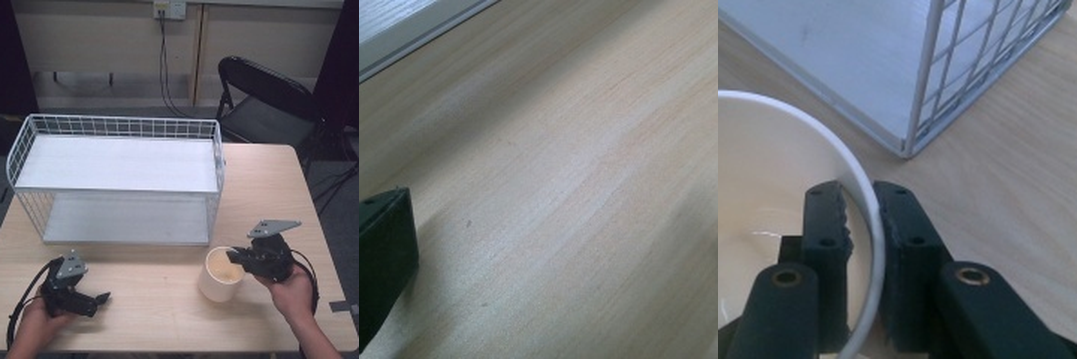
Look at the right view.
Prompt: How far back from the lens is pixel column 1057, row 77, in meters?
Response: Roughly 0.254 meters from the viewpoint.

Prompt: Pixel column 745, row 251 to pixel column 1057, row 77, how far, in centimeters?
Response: That's roughly 20.4 centimeters.

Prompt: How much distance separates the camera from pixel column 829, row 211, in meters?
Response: I'd say 0.090 meters.

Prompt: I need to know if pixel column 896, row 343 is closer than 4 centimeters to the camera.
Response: No.

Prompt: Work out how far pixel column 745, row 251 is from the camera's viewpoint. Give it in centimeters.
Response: Close to 17.8 centimeters.

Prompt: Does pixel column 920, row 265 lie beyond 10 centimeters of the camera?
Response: No.

